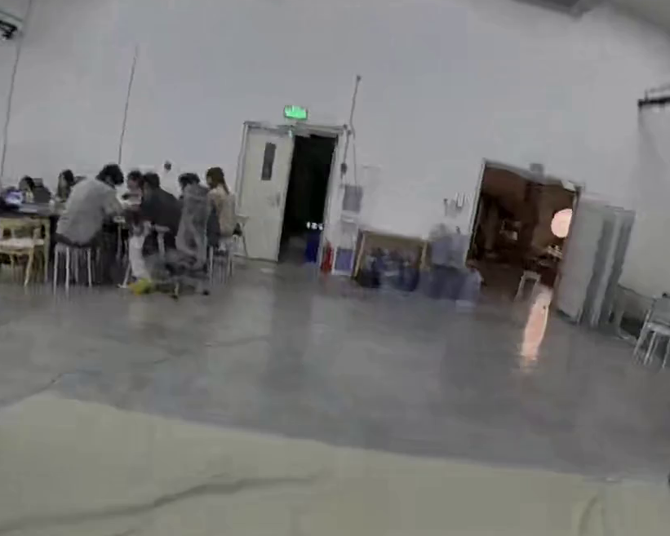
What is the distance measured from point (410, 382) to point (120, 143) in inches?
237.74

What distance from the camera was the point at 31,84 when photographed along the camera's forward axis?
21.826ft

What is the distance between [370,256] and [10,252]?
4.493 metres

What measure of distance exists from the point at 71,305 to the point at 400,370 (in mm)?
2890

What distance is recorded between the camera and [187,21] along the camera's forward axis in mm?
6484

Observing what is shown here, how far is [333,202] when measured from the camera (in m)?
6.692

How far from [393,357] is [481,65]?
5.042 m

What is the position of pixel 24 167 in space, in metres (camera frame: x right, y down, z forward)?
(-5.238, -1.957, 6.827)

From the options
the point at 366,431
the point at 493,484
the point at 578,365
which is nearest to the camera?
the point at 493,484

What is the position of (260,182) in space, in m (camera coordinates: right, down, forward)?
(-1.105, -1.294, 6.899)

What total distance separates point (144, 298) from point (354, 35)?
15.590ft

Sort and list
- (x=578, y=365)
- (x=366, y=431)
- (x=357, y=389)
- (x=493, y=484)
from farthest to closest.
(x=578, y=365), (x=357, y=389), (x=366, y=431), (x=493, y=484)

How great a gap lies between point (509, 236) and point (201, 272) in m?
5.183

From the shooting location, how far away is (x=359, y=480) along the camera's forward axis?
0.974m

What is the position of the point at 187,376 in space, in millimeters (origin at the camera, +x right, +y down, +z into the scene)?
(-876, 604, 2599)

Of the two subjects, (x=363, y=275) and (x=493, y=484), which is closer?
(x=493, y=484)

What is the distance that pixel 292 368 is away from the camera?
117.86 inches

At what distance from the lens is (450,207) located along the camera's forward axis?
6.704 metres

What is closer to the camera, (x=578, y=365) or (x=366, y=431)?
(x=366, y=431)

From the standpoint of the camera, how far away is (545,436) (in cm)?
242.7

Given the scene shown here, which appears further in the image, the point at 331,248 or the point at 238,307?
the point at 331,248

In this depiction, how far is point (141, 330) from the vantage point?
331.6cm

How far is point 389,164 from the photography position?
6.682 meters
